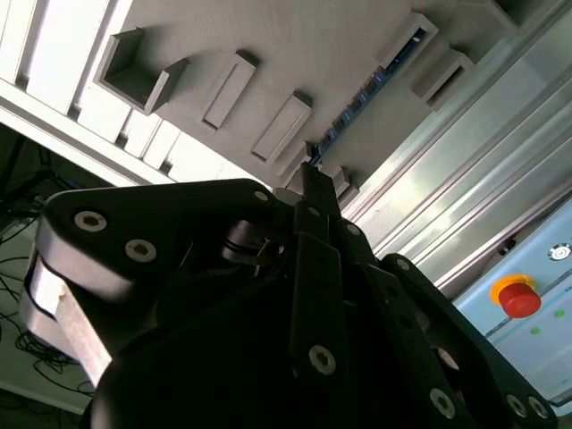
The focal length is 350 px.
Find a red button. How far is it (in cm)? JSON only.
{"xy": [519, 299], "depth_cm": 28.7}
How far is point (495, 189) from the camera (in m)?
0.29
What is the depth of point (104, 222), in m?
0.08
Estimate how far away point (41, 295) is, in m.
0.08
